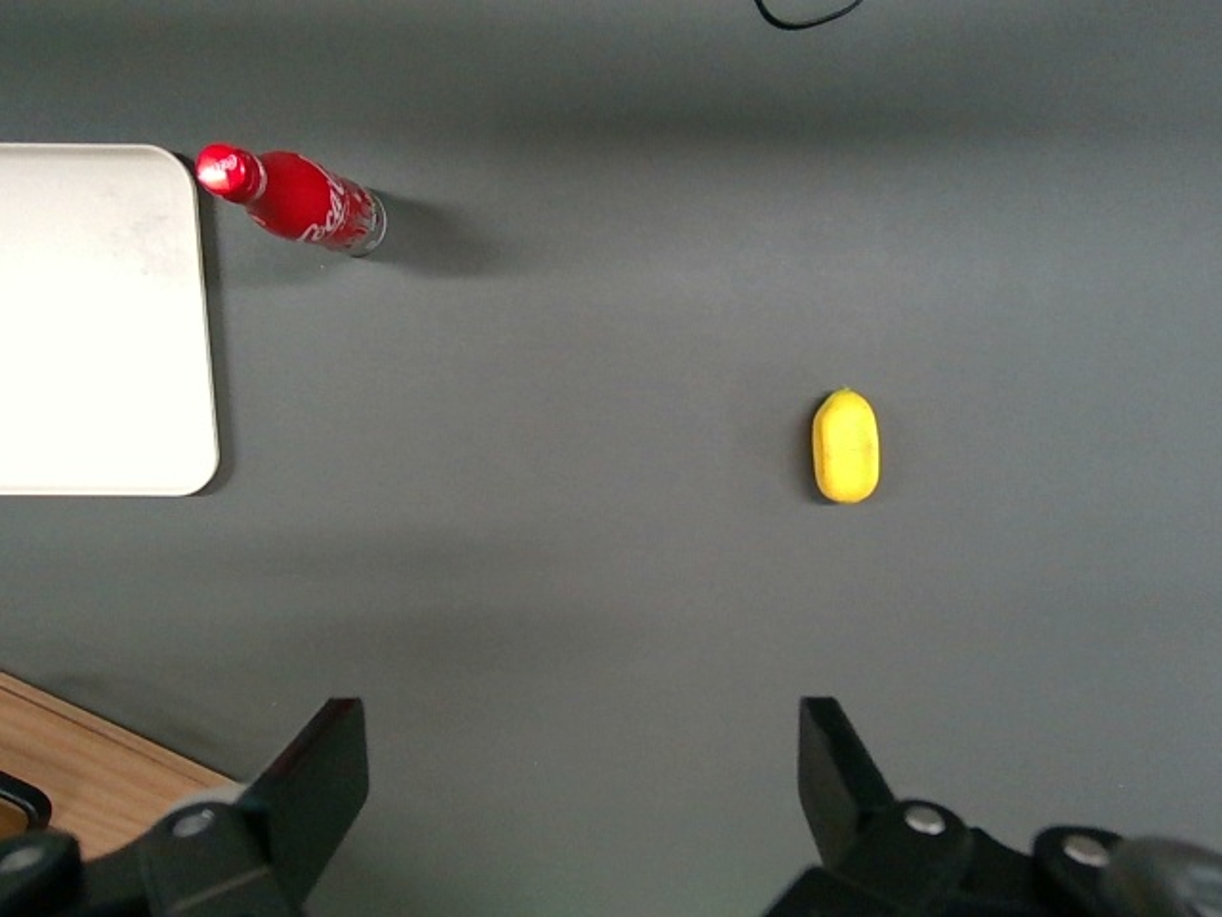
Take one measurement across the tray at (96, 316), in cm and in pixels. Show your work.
True size ≈ 27.1 cm
Edge pixels: (110, 146), (110, 495)
Apparent size = 495 - 146 = 349 px
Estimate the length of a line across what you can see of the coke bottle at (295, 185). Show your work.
True size ≈ 4.9 cm
Edge pixels: (272, 231), (309, 160)
Apparent size = sqrt((309 - 272)^2 + (231 - 160)^2) = 80 px
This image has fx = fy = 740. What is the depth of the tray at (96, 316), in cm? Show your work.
Depth = focal length * true size / apparent size = 740 * 27.1 / 349 = 57.5 cm
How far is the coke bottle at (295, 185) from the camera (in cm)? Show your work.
Depth = focal length * true size / apparent size = 740 * 4.9 / 80 = 45.3 cm
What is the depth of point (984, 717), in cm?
63.4
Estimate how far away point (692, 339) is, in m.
0.579
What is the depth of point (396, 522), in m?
0.599
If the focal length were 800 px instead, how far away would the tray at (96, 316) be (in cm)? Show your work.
Depth = focal length * true size / apparent size = 800 * 27.1 / 349 = 62.1 cm
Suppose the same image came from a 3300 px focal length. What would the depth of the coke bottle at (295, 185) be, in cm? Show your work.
Depth = focal length * true size / apparent size = 3300 * 4.9 / 80 = 202.1 cm
